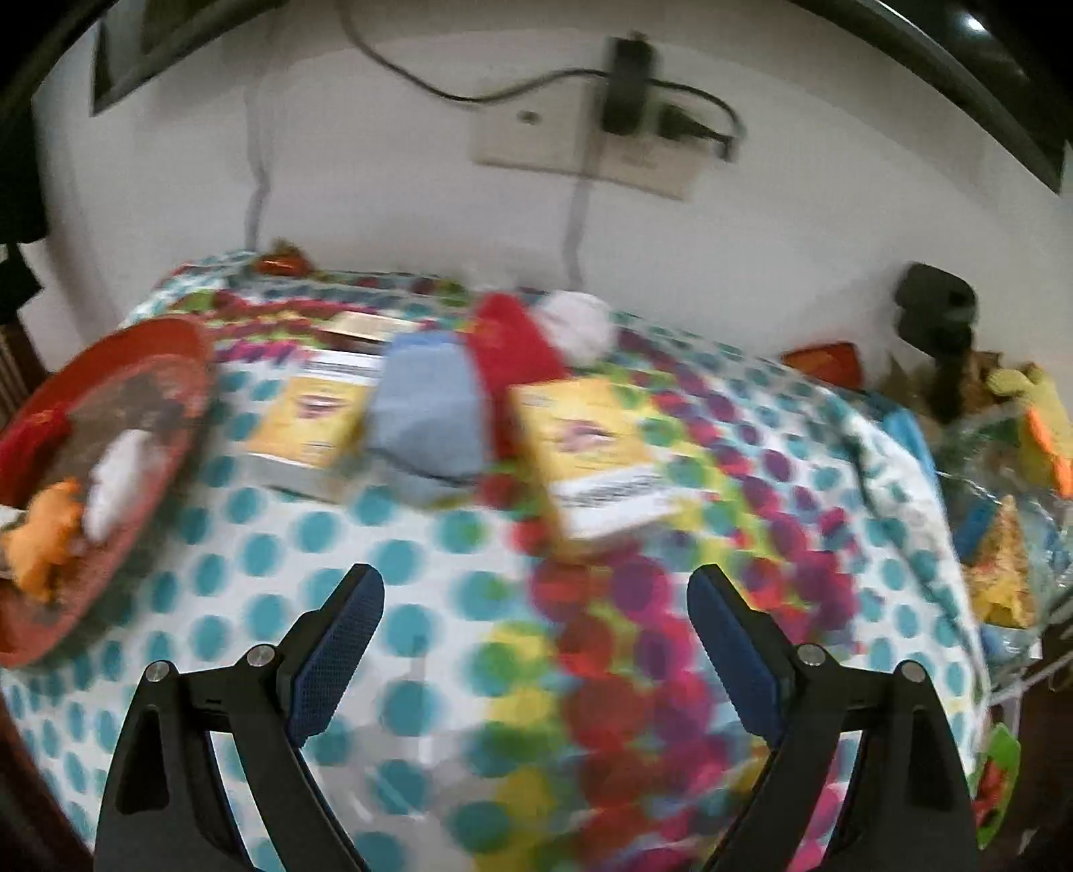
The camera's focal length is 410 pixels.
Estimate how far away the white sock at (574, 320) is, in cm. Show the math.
Real size ≈ 5.6 cm
Edge pixels: (550, 293), (606, 355)
Size in pixels = √((606 − 550)² + (355 − 293)²) = 84 px
Depth = focal length × real size / size in pixels = 410 × 5.6 / 84 = 27.3 cm
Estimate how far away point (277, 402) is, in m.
0.19
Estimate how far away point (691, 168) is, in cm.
23.2
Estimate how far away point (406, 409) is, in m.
0.18
